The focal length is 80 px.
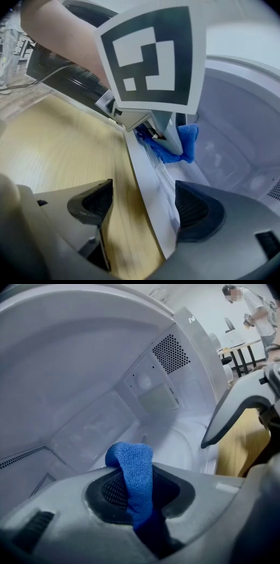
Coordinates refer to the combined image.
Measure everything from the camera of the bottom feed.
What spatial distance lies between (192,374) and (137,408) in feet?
0.63

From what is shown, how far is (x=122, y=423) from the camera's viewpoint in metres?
0.31

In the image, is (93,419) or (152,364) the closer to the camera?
(152,364)

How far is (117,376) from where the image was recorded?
0.20 meters

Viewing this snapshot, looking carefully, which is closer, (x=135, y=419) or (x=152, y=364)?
(x=152, y=364)

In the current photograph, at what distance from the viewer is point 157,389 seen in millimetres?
180

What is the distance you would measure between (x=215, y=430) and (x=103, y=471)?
0.421 feet

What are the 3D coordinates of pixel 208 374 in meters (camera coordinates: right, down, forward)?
(0.113, -0.081, 0.101)

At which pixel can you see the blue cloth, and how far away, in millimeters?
(131,459), 68 millimeters

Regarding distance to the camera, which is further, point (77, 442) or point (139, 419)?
point (139, 419)

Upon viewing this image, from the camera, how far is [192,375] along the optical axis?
0.12m

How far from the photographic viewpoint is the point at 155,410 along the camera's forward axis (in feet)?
0.75

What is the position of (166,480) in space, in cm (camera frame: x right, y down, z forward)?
(2.3, 4.9, 6.3)

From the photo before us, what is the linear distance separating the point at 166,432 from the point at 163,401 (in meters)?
0.07

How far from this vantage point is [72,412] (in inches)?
7.47

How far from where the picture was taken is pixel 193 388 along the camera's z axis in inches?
5.13

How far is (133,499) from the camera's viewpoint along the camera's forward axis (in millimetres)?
67

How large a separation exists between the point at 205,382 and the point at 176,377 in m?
0.05
